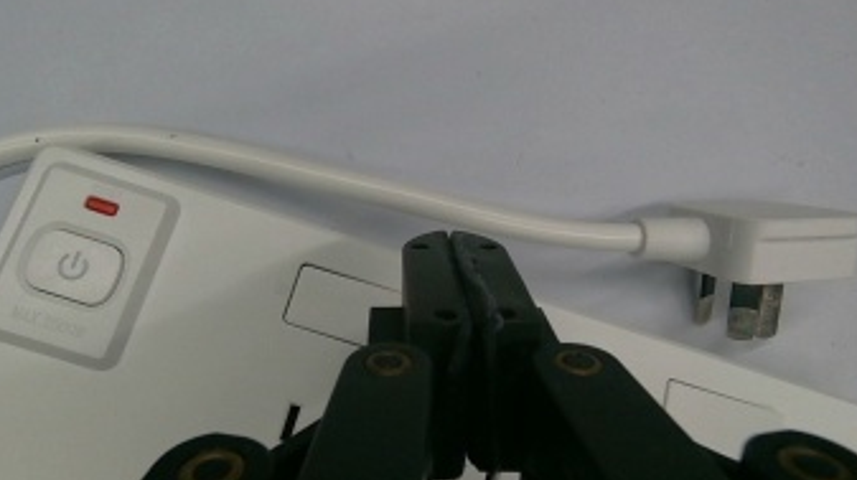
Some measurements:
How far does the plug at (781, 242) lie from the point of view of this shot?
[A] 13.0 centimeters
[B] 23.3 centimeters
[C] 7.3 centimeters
A
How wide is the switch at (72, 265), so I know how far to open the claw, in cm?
1.2 centimeters
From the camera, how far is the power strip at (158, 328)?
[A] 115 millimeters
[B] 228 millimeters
A
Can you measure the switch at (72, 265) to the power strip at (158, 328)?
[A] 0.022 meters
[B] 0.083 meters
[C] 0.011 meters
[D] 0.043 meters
A
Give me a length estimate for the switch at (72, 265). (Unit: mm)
19 millimeters
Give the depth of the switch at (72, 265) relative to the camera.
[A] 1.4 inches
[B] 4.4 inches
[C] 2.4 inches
B
